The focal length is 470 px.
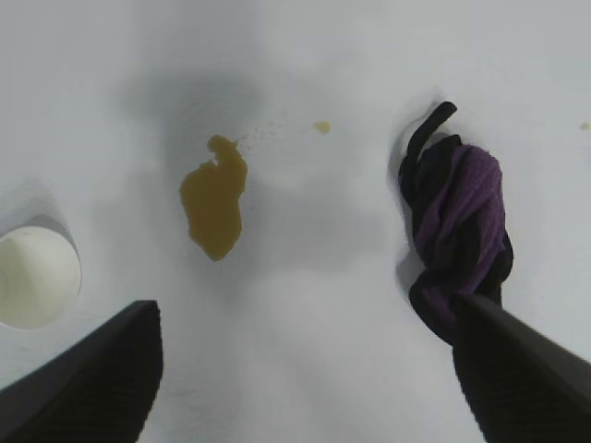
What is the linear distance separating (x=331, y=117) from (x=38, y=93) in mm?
211

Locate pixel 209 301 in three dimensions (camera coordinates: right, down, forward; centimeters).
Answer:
(-5.6, 5.6, 29.6)

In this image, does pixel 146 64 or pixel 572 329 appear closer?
pixel 572 329

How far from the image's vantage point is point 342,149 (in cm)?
27.9

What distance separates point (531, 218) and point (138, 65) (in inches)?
10.19

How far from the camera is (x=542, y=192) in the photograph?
250 mm

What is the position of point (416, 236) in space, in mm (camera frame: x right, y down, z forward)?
(63, 14, 251)

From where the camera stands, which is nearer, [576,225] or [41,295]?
[576,225]

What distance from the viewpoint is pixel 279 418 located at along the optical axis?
0.280 m

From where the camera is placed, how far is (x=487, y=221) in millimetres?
230

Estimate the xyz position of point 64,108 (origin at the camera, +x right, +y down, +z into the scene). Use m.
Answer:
(-0.162, -0.071, 0.330)

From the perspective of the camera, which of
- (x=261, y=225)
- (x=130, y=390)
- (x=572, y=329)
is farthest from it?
(x=261, y=225)

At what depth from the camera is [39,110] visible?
0.335 metres

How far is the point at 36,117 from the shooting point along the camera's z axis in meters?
0.336

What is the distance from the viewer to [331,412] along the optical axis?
0.273m

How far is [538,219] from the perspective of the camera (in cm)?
25.0

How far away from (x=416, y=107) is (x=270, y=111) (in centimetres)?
8.7

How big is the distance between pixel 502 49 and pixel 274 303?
19.2 cm

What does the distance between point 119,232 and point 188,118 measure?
8.8cm

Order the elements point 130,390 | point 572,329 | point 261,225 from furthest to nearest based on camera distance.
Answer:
point 261,225 → point 572,329 → point 130,390

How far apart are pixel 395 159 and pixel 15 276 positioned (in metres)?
0.270

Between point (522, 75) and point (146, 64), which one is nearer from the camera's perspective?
point (522, 75)

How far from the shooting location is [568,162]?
0.248 metres
